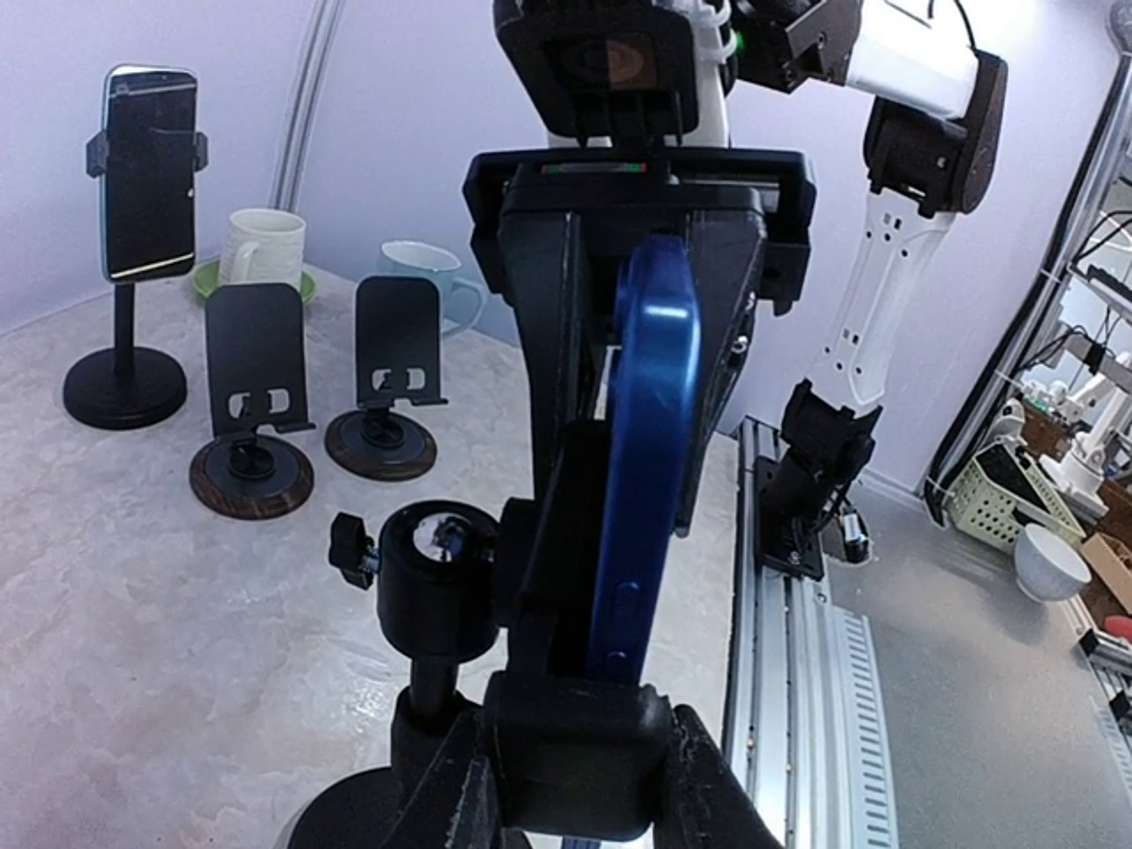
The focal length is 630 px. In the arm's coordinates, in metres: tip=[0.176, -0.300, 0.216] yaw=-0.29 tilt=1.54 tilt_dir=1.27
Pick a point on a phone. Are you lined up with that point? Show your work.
Phone: pixel (151, 101)
Going straight down, the gripper lands at: (575, 734)
Offset right in the image ≈ -0.296 m
Offset up in the image ≈ 0.311 m
Image right, in the arm's axes = (cos(yaw), sin(yaw)) = (cos(-0.29), sin(-0.29)) = (0.958, -0.286)
Image up, in the arm's axes = (-sin(yaw), cos(yaw)) = (0.286, 0.958)
Move = offset right · image right + offset up · image up = -0.296 · (0.958, -0.286) + 0.311 · (0.286, 0.958) = (-0.195, 0.383) m
New position = tip + move = (0.176, -0.300) + (-0.195, 0.383) = (-0.019, 0.083) m
Distance to move = √((-0.195)² + 0.383²) = 0.430 m
Lined up (within 0.02 m)? 0.430 ≥ 0.02, so no
